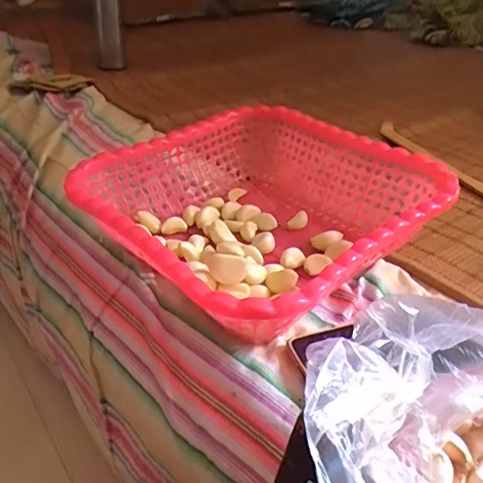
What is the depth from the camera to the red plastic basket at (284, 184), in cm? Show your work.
Edge pixels: (65, 182), (459, 192)
Actual span across the view ≈ 39.7 cm
Span in pixels = √((459 - 65)² + (192 - 182)²) = 394 px
Focal length ≈ 490 px
Distance from the camera = focal length · actual span / span in pixels = 490 · 39.7 / 394 = 49.4 cm
